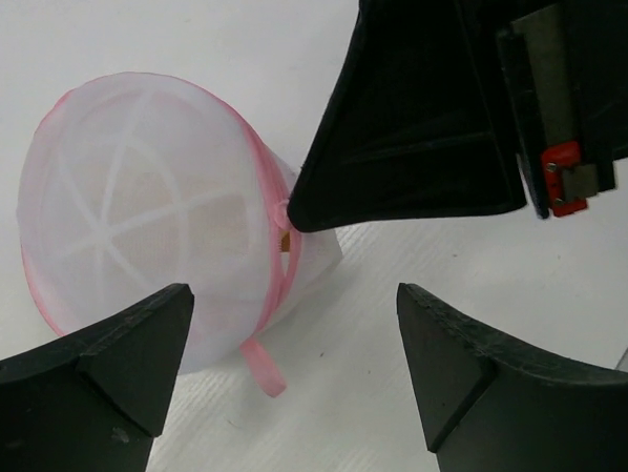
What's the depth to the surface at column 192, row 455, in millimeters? 265 millimeters.
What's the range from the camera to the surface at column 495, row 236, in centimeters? 32.5 centimeters.
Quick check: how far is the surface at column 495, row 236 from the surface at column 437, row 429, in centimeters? 25.0 centimeters.
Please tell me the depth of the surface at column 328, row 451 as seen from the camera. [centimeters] 27.1 centimeters.
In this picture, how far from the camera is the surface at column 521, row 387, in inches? 2.6 inches.
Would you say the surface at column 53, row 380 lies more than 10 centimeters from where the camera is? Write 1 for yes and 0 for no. 0
